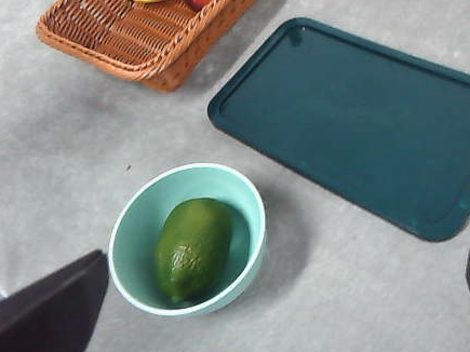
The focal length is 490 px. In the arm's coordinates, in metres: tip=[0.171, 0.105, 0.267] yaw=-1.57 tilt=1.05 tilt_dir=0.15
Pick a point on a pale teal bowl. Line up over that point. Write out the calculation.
Pale teal bowl: pixel (133, 215)
Going straight down, the gripper lands: below the picture
Error right in the picture ~ -0.171 m
Error up in the picture ~ 0.139 m
Picture right, in the arm's axes = (cos(yaw), sin(yaw)) = (cos(-1.57), sin(-1.57)) = (0.001, -1.000)
Picture up, in the arm's axes = (-sin(yaw), cos(yaw)) = (1.000, 0.001)
Move = error right * picture right + error up * picture up = -0.171 * (0.001, -1.000) + 0.139 * (1.000, 0.001) = (0.139, 0.171) m
Goal = tip + move = (0.171, 0.105) + (0.139, 0.171) = (0.310, 0.276) m
Length of the move = sqrt(0.139**2 + 0.171**2) = 0.220 m
Already lined up (within 0.02 m)? 0.220 >= 0.02, so no
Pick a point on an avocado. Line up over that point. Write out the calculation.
Avocado: pixel (193, 247)
Going straight down, the gripper lands: below the picture
Error right in the picture ~ -0.120 m
Error up in the picture ~ 0.110 m
Picture right, in the arm's axes = (cos(yaw), sin(yaw)) = (cos(-1.57), sin(-1.57)) = (0.001, -1.000)
Picture up, in the arm's axes = (-sin(yaw), cos(yaw)) = (1.000, 0.001)
Move = error right * picture right + error up * picture up = -0.120 * (0.001, -1.000) + 0.110 * (1.000, 0.001) = (0.110, 0.120) m
Goal = tip + move = (0.171, 0.105) + (0.110, 0.120) = (0.281, 0.225) m
Length of the move = sqrt(0.110**2 + 0.120**2) = 0.163 m
Already lined up (within 0.02 m)? 0.163 >= 0.02, so no
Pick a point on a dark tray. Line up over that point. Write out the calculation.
Dark tray: pixel (371, 121)
Going straight down, the gripper lands: below the picture
Error right in the picture ~ 0.019 m
Error up in the picture ~ 0.238 m
Picture right, in the arm's axes = (cos(yaw), sin(yaw)) = (cos(-1.57), sin(-1.57)) = (0.001, -1.000)
Picture up, in the arm's axes = (-sin(yaw), cos(yaw)) = (1.000, 0.001)
Move = error right * picture right + error up * picture up = 0.019 * (0.001, -1.000) + 0.238 * (1.000, 0.001) = (0.238, -0.019) m
Goal = tip + move = (0.171, 0.105) + (0.238, -0.019) = (0.409, 0.086) m
Length of the move = sqrt(0.238**2 + (-0.019)**2) = 0.239 m
Already lined up (within 0.02 m)? 0.239 >= 0.02, so no
